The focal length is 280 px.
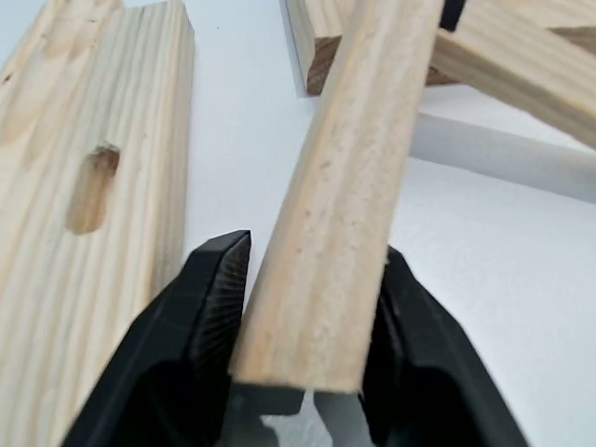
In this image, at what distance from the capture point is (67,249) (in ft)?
0.30

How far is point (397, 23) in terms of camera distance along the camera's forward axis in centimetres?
8.7

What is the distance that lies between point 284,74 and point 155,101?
0.235 ft

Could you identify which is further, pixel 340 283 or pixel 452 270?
pixel 452 270

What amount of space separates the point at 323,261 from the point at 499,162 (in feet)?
0.36

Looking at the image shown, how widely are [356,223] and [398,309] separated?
21 mm

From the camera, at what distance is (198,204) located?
119 mm

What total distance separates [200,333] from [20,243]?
0.09m

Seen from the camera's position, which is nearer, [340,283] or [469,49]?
[340,283]

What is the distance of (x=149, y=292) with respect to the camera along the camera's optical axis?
0.281 ft

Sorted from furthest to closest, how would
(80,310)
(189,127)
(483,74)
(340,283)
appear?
(189,127) → (483,74) → (80,310) → (340,283)

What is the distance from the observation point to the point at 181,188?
4.60 inches

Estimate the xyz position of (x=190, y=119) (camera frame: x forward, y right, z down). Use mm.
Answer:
(141, -53, -55)

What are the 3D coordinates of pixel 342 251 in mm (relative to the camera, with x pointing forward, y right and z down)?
(63, 10, 5)

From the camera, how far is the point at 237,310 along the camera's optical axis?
7.9 cm

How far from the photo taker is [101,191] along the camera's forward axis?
11.2 centimetres

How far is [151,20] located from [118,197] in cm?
11.4

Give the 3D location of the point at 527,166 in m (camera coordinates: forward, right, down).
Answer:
(0.123, 0.101, -0.028)

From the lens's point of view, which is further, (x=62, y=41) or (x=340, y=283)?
(x=62, y=41)

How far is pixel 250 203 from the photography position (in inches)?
4.63

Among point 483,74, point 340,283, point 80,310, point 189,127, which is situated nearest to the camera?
point 340,283

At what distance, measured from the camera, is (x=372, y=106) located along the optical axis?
77 millimetres

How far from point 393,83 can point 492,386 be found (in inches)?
3.02
